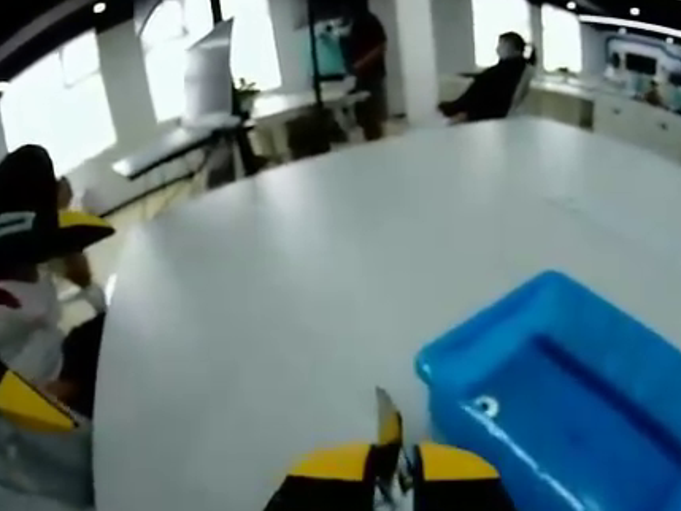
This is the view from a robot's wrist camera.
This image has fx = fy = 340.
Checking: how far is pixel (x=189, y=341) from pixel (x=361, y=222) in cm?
24.1 centimetres
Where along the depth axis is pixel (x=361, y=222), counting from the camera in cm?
41.1 centimetres
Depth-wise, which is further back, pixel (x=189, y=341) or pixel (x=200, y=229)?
pixel (x=200, y=229)
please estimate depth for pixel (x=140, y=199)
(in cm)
362.2 centimetres
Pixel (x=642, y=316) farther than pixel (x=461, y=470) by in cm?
11.9 centimetres
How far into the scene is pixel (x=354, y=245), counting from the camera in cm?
36.8 centimetres
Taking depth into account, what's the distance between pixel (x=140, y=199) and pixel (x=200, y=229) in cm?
393.5 centimetres
